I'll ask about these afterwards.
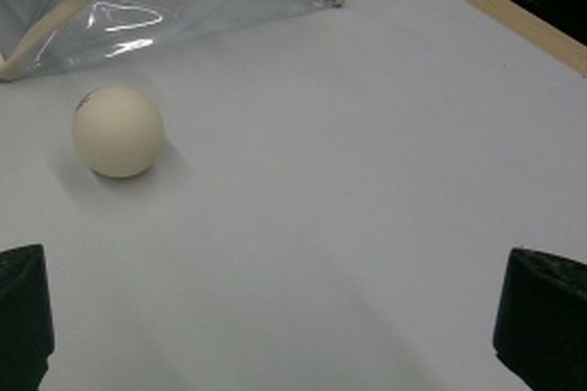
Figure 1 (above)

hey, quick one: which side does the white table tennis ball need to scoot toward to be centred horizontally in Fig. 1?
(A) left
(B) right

(B)

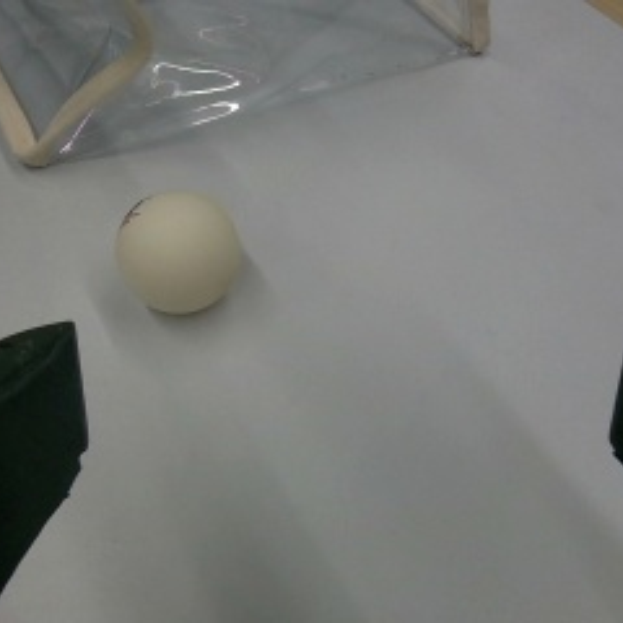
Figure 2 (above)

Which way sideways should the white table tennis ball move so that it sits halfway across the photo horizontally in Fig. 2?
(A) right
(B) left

(A)

